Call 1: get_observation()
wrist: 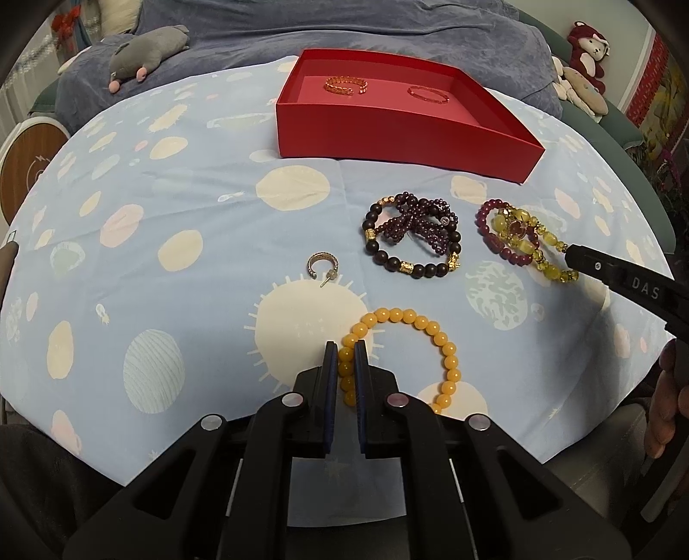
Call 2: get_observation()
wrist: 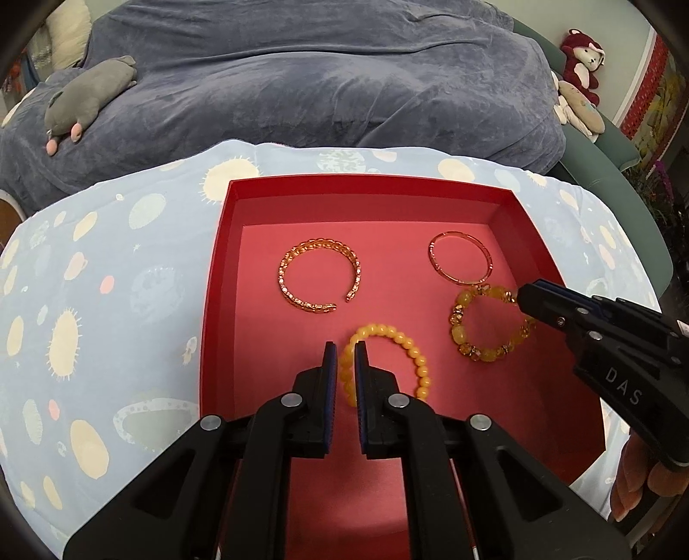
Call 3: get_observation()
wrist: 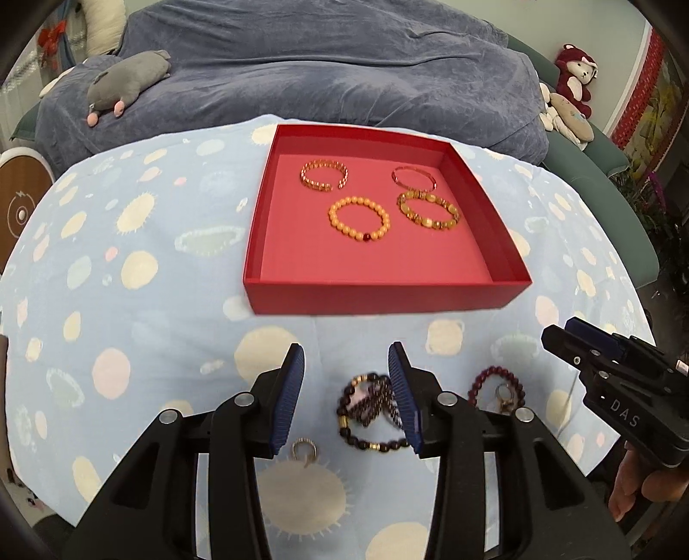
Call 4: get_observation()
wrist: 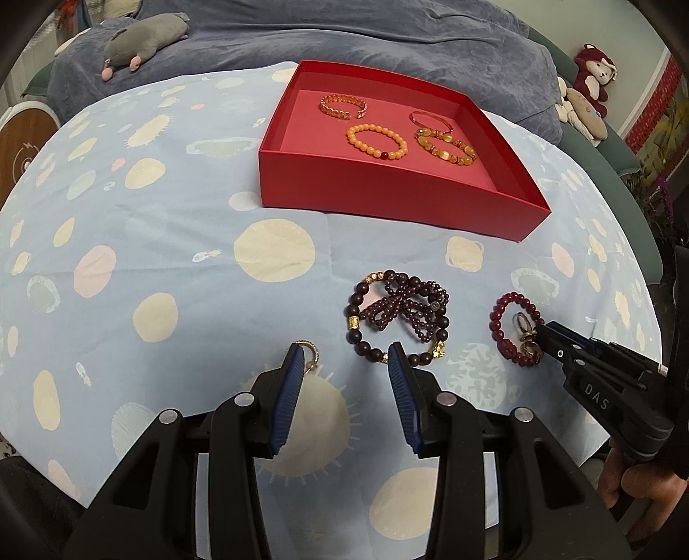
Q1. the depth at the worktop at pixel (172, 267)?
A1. 150 millimetres

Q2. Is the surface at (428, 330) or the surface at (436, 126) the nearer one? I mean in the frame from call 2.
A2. the surface at (428, 330)

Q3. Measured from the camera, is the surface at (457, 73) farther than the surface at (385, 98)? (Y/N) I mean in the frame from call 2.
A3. Y

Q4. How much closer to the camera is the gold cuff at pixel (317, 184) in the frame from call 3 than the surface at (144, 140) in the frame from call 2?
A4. 188 millimetres

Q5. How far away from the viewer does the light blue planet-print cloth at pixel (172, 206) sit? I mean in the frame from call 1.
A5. 167 millimetres

